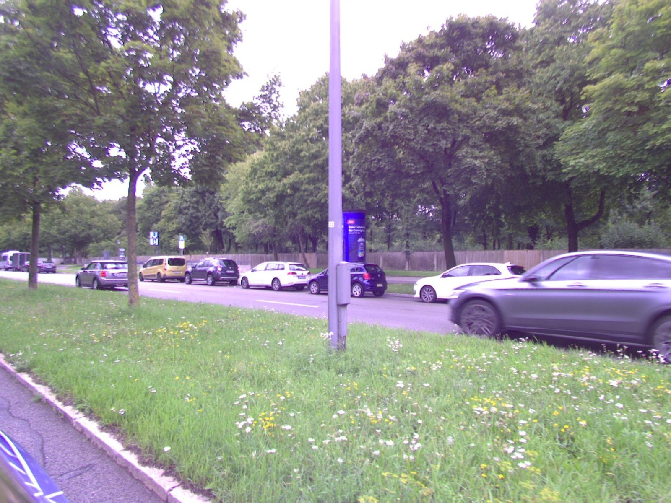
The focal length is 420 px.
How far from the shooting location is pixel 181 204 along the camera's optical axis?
224 ft

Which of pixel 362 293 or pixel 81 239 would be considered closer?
pixel 362 293

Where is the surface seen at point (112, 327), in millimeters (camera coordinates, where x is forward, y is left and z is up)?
(7120, 3705, -1238)

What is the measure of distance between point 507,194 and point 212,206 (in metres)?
55.4

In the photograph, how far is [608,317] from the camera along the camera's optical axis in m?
5.94

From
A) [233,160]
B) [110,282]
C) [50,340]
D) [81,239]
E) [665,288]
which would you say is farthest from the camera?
[81,239]

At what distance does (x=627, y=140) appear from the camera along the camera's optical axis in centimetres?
1195

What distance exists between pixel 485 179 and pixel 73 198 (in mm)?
68516

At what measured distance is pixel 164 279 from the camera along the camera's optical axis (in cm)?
2897

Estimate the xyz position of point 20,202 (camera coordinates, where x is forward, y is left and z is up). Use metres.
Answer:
(14.17, 10.32, 1.57)

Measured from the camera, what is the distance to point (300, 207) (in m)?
26.9

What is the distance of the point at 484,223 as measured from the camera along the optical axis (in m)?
24.4

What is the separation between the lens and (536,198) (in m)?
18.5

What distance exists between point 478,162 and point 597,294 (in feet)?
28.0

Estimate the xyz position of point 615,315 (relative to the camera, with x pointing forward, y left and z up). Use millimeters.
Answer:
(5833, -4000, -894)

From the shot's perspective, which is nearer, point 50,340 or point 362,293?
point 50,340

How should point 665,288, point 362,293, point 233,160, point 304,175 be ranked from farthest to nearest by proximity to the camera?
point 304,175 → point 362,293 → point 233,160 → point 665,288

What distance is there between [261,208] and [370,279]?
1384 cm

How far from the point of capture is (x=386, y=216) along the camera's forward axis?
32.9 metres

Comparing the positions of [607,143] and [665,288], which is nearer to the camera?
[665,288]

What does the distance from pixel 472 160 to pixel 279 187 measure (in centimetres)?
1452

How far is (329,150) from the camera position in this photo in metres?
4.87

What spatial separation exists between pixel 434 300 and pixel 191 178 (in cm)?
926
